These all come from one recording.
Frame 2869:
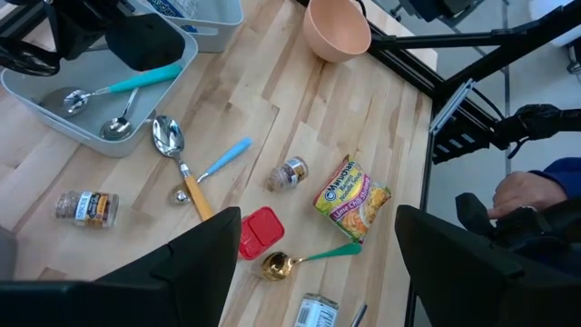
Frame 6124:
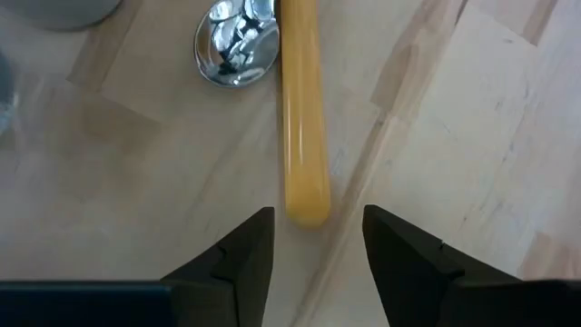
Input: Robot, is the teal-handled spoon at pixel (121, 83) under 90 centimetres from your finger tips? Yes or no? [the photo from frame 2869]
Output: yes
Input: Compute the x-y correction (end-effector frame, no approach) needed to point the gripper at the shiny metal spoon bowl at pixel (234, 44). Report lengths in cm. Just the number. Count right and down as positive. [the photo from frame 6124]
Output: (-3.2, -6.1)
